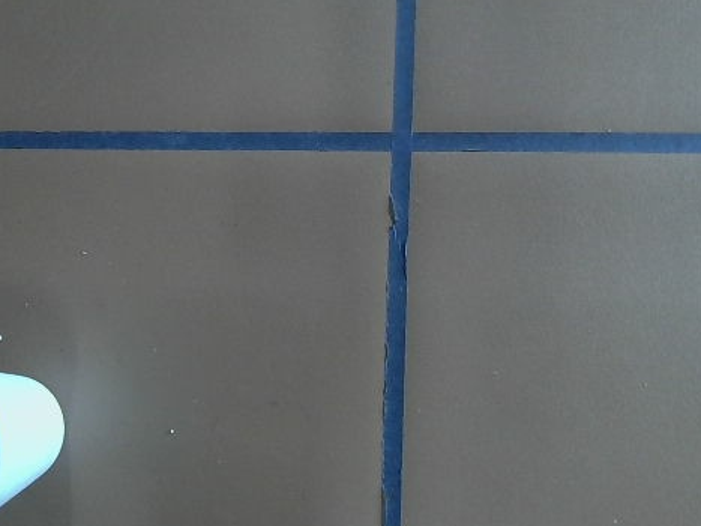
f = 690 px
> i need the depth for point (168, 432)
361 mm.
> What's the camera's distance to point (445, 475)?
354 mm.
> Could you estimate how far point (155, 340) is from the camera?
365 mm.
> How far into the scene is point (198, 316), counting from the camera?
365 mm.
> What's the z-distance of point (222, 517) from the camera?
356 mm.
